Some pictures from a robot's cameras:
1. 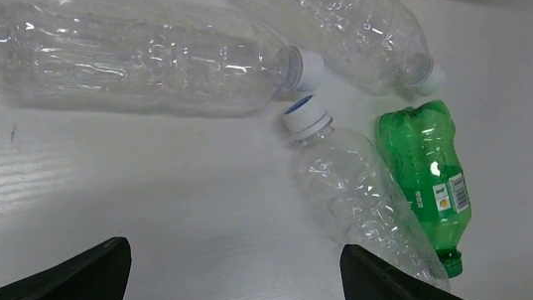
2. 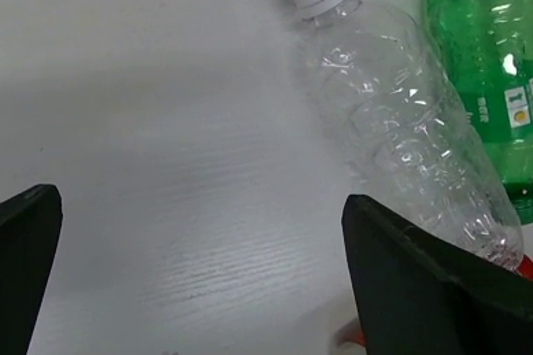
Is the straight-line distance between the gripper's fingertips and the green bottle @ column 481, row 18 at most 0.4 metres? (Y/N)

Y

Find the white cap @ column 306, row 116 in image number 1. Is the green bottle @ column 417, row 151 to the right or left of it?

Right

